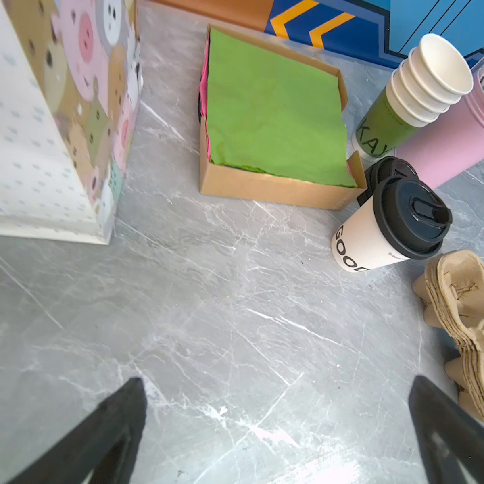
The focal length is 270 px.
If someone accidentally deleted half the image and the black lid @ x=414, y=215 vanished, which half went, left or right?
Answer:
Right
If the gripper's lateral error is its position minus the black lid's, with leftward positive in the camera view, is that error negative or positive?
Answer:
Positive
